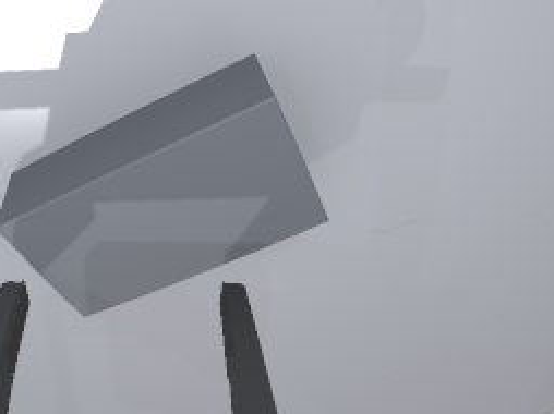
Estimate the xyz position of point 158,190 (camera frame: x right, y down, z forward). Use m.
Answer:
(-0.028, -0.004, 0.121)

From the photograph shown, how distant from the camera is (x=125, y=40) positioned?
12.0cm

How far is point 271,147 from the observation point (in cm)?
12.0

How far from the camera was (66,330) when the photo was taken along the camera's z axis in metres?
0.18

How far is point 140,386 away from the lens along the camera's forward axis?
219 millimetres

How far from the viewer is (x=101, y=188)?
0.385ft

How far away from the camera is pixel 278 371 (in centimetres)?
23.0

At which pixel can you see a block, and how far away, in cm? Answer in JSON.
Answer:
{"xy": [164, 192], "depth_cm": 12.2}

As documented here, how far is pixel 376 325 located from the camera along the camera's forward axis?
0.727 feet

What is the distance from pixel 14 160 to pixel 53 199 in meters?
0.03

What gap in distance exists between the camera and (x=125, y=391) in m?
0.22

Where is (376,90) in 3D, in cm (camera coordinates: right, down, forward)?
(2.9, -3.3, 14.6)

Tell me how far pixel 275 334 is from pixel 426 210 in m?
0.08
